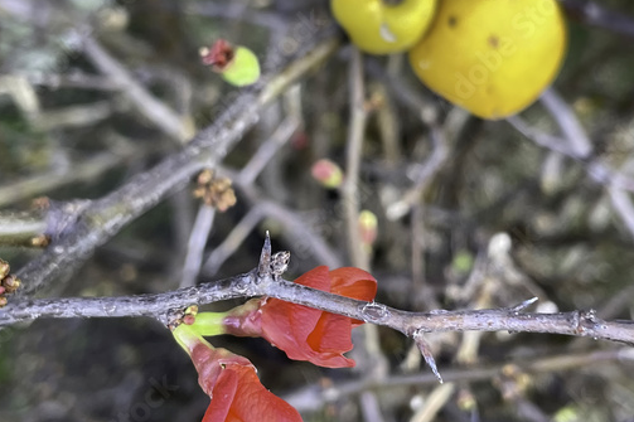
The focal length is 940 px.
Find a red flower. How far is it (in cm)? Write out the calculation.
Pixel: (309, 321)
Endpoints: (224, 331), (374, 296)
Size in pixels = √((374 - 224)² + (331 - 296)²) = 154 px
Real size ≈ 3.0 cm
Depth = focal length · real size / size in pixels = 940 · 3.0 / 154 = 18.3 cm
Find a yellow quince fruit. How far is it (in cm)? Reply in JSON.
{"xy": [490, 42], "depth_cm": 28.2}
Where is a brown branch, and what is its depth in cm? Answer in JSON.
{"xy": [368, 313], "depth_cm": 16.8}
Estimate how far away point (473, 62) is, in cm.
28.5
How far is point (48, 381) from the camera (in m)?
0.397
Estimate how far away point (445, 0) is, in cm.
29.6
